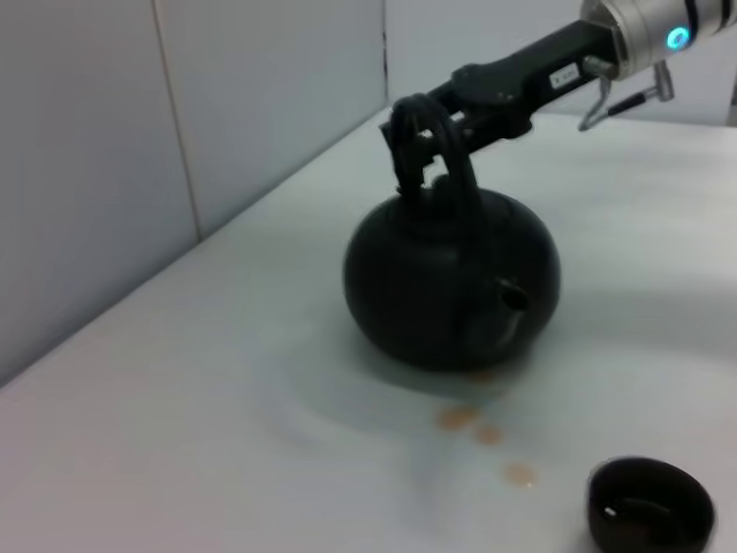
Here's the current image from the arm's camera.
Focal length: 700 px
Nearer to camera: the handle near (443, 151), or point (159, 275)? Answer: Should be the handle near (443, 151).
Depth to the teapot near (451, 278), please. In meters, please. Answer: Approximately 0.376 m.
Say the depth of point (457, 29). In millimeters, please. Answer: Looks like 844 mm.
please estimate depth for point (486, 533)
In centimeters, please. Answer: Close to 32.4 cm.
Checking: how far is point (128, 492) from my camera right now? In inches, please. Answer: Point (128, 492) sits about 14.2 in away.
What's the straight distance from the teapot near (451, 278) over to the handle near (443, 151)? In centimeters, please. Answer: Close to 6.7 cm.
